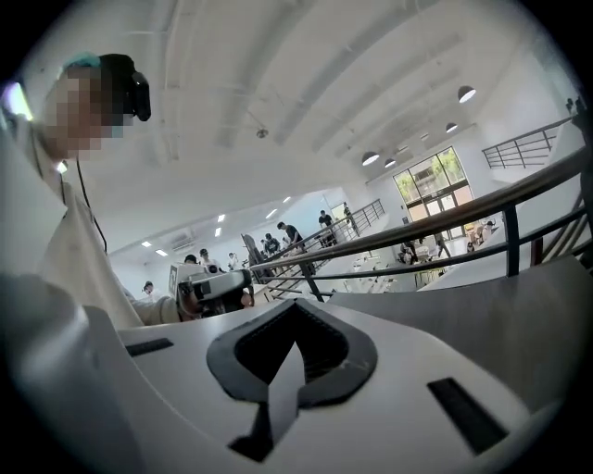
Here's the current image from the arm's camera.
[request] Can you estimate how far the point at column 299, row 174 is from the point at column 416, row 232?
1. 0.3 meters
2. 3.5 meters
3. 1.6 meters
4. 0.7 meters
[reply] 2. 3.5 meters
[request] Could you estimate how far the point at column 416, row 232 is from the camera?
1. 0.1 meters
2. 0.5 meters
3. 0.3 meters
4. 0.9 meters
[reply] 2. 0.5 meters
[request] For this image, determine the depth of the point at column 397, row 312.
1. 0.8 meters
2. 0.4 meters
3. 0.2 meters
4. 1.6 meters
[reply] 2. 0.4 meters
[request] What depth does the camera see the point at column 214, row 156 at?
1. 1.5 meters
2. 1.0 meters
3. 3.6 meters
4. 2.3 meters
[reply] 4. 2.3 meters
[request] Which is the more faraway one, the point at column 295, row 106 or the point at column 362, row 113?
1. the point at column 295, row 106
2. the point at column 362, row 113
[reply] 2. the point at column 362, row 113
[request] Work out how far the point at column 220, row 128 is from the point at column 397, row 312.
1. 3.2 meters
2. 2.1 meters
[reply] 1. 3.2 meters
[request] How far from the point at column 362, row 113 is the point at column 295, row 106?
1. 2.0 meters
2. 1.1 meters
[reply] 1. 2.0 meters
